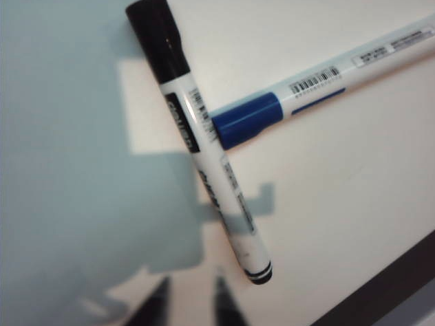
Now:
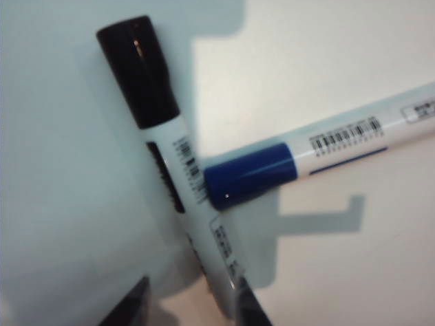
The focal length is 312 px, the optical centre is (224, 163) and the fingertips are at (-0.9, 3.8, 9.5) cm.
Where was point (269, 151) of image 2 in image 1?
[261, 98]
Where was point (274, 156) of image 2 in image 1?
[265, 101]
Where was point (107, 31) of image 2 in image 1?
[134, 6]
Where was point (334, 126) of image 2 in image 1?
[306, 76]
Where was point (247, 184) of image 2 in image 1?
[246, 125]
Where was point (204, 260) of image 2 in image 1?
[216, 192]
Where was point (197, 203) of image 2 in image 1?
[209, 142]
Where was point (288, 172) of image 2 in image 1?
[276, 113]
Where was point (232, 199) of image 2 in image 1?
[236, 139]
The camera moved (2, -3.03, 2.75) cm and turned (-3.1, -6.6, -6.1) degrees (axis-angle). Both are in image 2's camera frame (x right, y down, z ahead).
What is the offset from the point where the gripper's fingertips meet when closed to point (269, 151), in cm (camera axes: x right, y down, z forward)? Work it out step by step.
Match in image 1: (261, 98)
Lens distortion: small
With the camera's turn undone = (261, 98) rotated by (3.1, 6.6, 6.1) degrees = (307, 85)
Shift in y = 85 − 151 = -66 px
Pixels from centre = 85 − 163 = -78 px
Depth = (focal length × move down − pixels from centre × move ahead) ÷ shift = (312 × (-3.03) − (-78) × 2.75) ÷ (-66) = (-945.36 − (-214.5)) ÷ (-66) = -730.86 ÷ (-66) = 11.1 cm
Right of the camera = (x − centre x) × depth ÷ focal length = (269 − 224) × 11.1 ÷ 312 = 1.6 cm
Down from the camera = (y − centre y) × depth ÷ focal length = (151 − 163) × 11.1 ÷ 312 = -0.4 cm
Offset = (right, down, depth) − fingertips = (1.6, -0.4, 11.1) − (-0.9, 3.8, 9.5) = (2.5, -4.2, 1.6) cm
Between the fingers? no
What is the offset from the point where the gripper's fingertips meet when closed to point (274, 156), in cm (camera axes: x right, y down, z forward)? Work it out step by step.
Match in image 1: (265, 101)
Lens distortion: small
With the camera's turn undone = (265, 101) rotated by (3.1, 6.6, 6.1) degrees = (311, 88)
Shift in y = 88 − 156 = -68 px
Pixels from centre = 88 − 163 = -75 px
Depth = (focal length × move down − pixels from centre × move ahead) ÷ shift = (312 × (-3.03) − (-75) × 2.75) ÷ (-68) = (-945.36 − (-206.25)) ÷ (-68) = -739.11 ÷ (-68) = 10.9 cm
Right of the camera = (x − centre x) × depth ÷ focal length = (274 − 224) × 10.9 ÷ 312 = 1.7 cm
Down from the camera = (y − centre y) × depth ÷ focal length = (156 − 163) × 10.9 ÷ 312 = -0.2 cm
Offset = (right, down, depth) − fingertips = (1.7, -0.2, 10.9) − (-0.9, 3.8, 9.5) = (2.6, -4.0, 1.4) cm
Between the fingers? no
